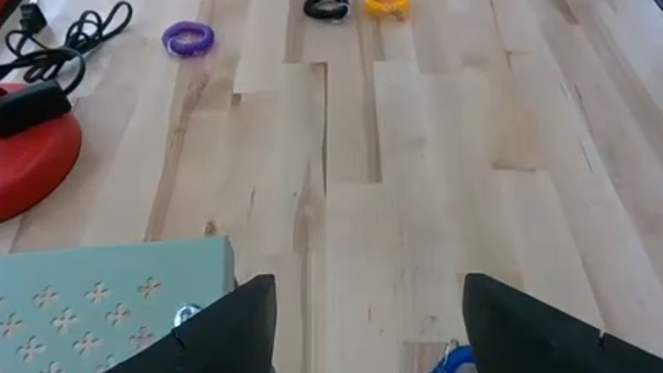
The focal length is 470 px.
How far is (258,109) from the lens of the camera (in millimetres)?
423

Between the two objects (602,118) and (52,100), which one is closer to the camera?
(52,100)

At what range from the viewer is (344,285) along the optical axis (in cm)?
31.0

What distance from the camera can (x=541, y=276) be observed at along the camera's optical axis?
1.015ft

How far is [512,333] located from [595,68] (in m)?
0.451

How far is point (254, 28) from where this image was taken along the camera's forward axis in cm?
50.8

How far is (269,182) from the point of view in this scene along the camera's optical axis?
368mm

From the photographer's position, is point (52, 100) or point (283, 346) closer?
point (283, 346)

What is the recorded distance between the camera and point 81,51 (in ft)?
1.571

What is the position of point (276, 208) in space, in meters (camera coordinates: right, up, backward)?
(-0.041, -0.017, -0.352)

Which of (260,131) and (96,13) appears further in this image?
(96,13)

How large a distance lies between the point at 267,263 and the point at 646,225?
0.272m

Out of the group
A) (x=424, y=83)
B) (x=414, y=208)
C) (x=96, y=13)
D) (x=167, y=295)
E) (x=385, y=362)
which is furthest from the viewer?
(x=96, y=13)

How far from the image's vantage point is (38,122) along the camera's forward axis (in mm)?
377

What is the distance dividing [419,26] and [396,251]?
11.12 inches

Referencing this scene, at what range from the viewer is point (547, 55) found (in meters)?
0.467

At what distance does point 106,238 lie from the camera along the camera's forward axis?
338mm

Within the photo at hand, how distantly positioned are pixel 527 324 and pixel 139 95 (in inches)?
17.03

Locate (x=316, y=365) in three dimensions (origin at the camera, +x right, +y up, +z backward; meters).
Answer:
(-0.009, -0.106, -0.275)

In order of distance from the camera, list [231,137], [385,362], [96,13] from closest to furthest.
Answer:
[385,362] → [231,137] → [96,13]

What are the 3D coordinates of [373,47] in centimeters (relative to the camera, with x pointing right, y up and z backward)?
(4.3, 14.0, -48.2)

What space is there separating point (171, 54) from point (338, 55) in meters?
0.169

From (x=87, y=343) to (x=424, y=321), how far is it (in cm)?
20.9
